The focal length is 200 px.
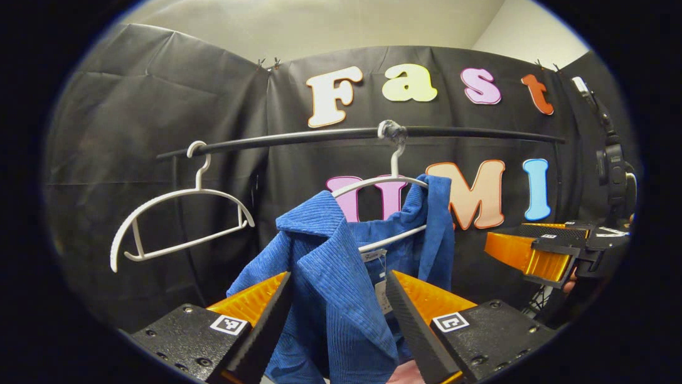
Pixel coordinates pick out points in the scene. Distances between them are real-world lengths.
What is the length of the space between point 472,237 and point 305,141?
2.283 feet

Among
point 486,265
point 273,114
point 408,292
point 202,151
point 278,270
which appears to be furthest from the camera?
point 273,114

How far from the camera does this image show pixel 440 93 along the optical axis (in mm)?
650

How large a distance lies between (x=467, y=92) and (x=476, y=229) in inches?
24.44

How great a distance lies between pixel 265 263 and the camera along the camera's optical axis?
15.2cm

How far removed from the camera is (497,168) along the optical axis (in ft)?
1.858

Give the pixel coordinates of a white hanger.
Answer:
(378, 180)

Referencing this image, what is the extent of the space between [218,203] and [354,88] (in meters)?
0.767

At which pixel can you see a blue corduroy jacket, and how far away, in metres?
[339, 287], 0.129 metres

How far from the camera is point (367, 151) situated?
0.737 metres

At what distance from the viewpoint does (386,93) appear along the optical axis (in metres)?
0.715

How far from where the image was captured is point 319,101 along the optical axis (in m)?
0.799

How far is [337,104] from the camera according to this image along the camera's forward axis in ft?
2.546

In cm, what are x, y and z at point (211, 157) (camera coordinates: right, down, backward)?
(-49.2, -14.4, -64.0)

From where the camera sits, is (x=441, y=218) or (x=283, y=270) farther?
(x=441, y=218)

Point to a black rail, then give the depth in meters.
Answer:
[325, 136], 0.262 meters

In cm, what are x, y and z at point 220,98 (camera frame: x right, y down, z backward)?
(-50.3, -43.6, -64.1)

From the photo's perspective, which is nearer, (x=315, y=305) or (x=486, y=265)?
(x=315, y=305)

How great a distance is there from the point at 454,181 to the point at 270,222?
770 mm

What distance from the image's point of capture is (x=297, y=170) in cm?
81.8
